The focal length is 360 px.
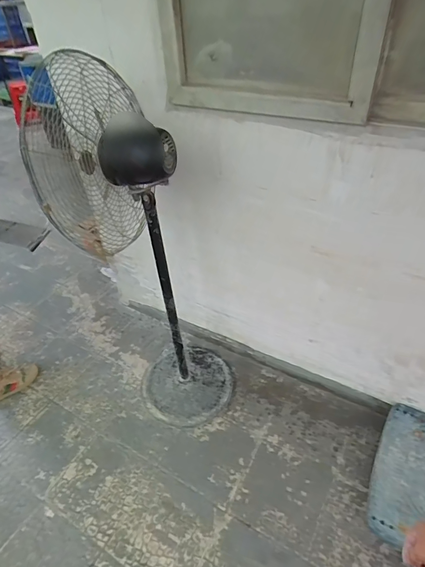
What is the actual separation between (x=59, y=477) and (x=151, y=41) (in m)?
1.599

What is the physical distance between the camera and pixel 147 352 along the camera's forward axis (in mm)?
1903

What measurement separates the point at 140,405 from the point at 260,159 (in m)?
1.150

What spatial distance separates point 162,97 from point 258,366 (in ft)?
3.990

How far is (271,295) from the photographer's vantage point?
142.3 centimetres

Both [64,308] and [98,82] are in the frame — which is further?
[64,308]

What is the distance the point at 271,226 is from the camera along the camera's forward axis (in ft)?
4.181

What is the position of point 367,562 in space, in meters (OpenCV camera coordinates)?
(0.498, 0.893, 1.140)

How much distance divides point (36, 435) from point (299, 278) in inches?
51.20

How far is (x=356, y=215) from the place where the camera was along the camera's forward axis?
3.420 feet

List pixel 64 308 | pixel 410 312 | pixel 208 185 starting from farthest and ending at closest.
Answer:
pixel 64 308
pixel 208 185
pixel 410 312

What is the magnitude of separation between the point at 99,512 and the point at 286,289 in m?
1.067

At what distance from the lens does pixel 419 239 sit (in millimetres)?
971

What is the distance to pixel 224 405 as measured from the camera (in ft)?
5.034

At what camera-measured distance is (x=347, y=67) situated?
689 mm

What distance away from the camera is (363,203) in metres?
1.006

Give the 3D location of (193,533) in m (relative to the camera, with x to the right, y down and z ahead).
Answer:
(-0.066, 0.861, 1.226)

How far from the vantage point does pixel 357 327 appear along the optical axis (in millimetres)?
1281

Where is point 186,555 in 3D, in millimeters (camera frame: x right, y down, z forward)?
(-87, 902, 1180)

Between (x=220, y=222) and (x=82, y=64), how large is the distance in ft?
2.182

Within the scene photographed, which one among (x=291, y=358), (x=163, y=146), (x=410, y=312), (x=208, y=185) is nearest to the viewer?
(x=163, y=146)

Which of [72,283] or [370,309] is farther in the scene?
[72,283]

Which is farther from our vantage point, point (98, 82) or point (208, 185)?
point (208, 185)
